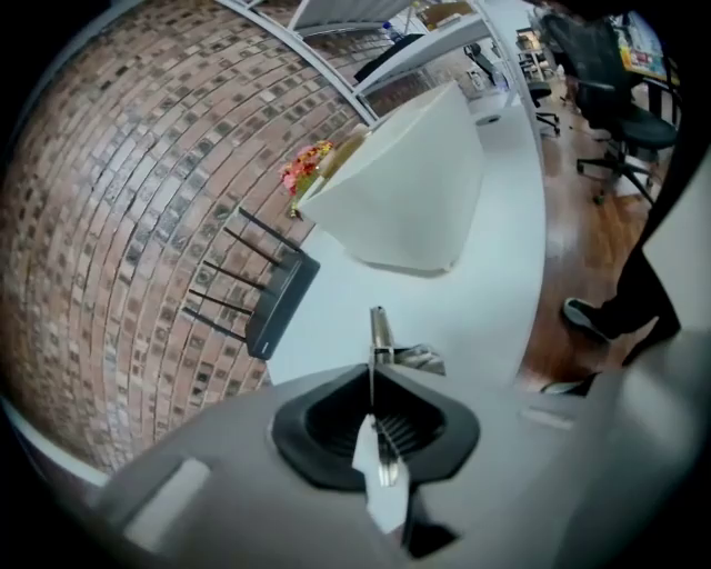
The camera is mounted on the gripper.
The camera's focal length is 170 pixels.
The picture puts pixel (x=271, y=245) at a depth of 497 millimetres.
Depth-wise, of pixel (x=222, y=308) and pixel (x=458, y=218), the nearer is pixel (x=458, y=218).
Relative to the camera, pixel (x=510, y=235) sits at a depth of 132 millimetres.
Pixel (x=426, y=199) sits 98 millimetres from the camera.
